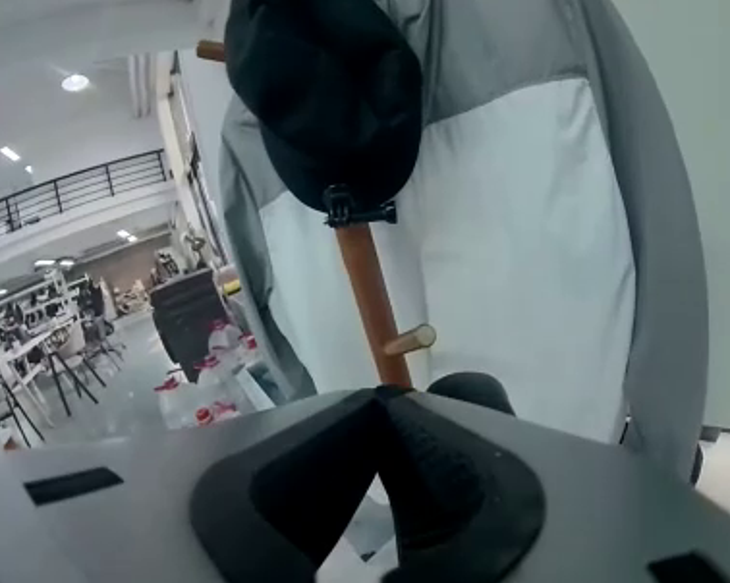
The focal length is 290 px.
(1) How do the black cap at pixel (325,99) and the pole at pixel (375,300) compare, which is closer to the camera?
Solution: The nearer one is the black cap.
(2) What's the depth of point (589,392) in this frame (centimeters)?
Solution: I'd say 21.1 centimeters.
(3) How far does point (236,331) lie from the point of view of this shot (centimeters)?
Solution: The camera is 188.6 centimeters from point (236,331).
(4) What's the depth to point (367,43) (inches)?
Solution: Roughly 5.6 inches.
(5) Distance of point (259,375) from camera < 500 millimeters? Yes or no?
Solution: no
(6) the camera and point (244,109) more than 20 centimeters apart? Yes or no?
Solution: yes
